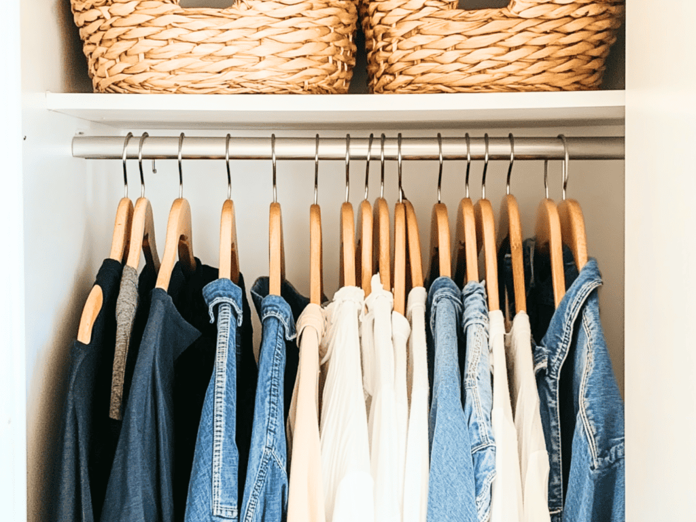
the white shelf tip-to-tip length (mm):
624
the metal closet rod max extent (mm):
631
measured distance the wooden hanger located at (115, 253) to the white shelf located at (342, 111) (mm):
300
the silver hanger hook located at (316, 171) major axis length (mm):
81
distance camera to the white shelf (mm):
1036
